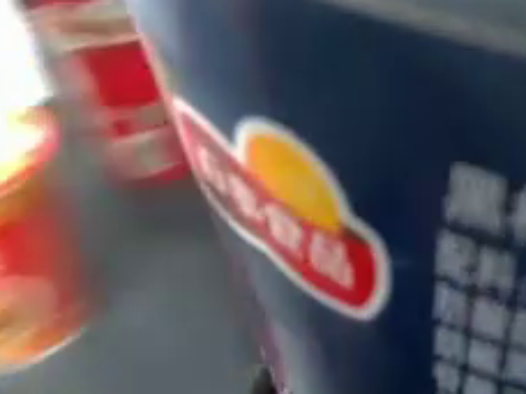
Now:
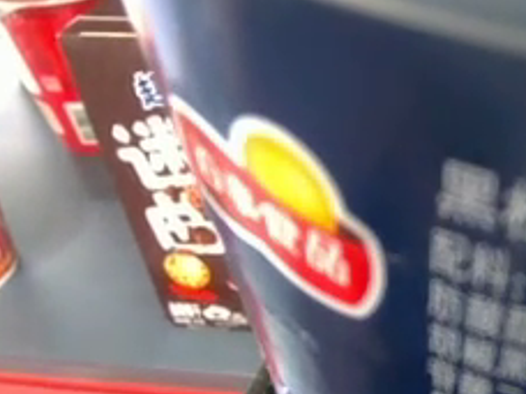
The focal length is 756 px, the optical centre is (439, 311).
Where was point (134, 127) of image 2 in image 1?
hidden
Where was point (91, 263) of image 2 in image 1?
[186, 303]
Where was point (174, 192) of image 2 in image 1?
hidden
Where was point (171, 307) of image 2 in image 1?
hidden
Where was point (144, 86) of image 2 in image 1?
hidden
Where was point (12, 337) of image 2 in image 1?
[124, 384]
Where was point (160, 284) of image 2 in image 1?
hidden
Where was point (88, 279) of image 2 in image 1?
[188, 321]
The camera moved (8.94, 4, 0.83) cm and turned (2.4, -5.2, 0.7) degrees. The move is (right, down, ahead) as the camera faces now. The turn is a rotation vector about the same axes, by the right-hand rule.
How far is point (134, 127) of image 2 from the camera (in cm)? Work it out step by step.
Match in image 1: hidden, so can't triangulate
Depth ~ 29.0 cm
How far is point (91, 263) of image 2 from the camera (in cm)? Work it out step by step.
Match in image 1: (186, 303)
Lens distortion: small
Without the rotation = (186, 303) rotated by (-2.4, 5.2, -0.7) degrees = (260, 337)
Parallax in x = 260 - 91 = 169 px
Pixels from centre = 260 - 439 = -179 px
Depth = (focal length * move right - pixels from centre * move ahead) / parallax = (756 * 8.94 - (-179) * 0.83) / 169 = (6758.64 - (-148.57)) / 169 = 6907.21 / 169 = 40.9 cm
